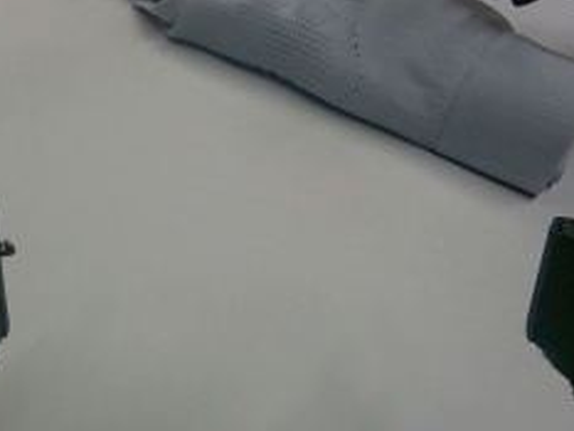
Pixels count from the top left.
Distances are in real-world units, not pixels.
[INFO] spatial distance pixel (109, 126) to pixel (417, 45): 17.2 cm
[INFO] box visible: no
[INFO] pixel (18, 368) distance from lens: 16.1 cm
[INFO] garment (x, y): (385, 55)
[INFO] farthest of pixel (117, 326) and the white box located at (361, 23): can't see any white box
